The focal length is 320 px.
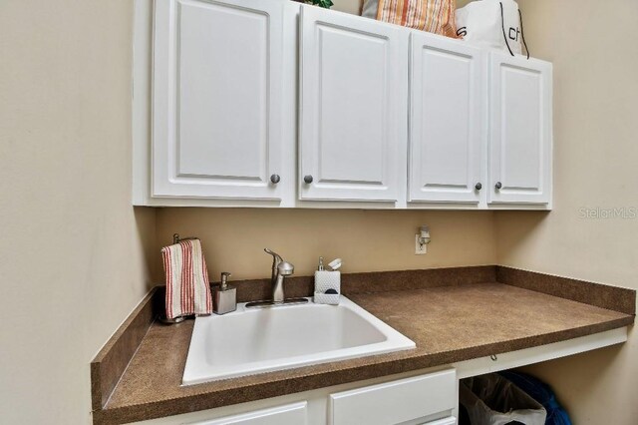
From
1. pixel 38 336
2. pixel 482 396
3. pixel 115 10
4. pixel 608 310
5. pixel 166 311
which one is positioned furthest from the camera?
pixel 482 396

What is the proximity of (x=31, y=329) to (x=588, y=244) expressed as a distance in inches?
74.6

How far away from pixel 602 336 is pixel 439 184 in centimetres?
88

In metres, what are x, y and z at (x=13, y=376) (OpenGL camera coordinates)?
(-0.38, -0.21, -0.40)

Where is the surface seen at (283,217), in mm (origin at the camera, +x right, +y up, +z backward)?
(-163, -25, -1460)

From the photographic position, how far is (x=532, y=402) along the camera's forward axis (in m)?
1.43

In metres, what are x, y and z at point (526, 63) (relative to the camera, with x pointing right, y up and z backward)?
(0.99, 0.71, -1.51)

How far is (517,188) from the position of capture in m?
1.51

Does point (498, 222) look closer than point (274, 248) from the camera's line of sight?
No

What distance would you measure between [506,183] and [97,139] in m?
1.58

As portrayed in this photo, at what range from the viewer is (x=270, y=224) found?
1.44 m

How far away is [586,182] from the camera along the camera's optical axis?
4.71ft

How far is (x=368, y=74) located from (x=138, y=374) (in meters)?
1.21

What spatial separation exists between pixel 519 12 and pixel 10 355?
2.28 metres

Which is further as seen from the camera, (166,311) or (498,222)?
(498,222)

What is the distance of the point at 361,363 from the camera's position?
85 cm

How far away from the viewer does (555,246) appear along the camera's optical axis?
157cm

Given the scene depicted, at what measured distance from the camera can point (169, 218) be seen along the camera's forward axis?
1.31 meters

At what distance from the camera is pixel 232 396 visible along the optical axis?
0.73 m

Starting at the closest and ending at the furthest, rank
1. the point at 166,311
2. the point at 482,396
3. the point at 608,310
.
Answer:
the point at 166,311
the point at 608,310
the point at 482,396

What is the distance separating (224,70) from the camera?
3.43 feet

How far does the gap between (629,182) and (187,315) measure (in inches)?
72.1

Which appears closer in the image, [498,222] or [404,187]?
[404,187]
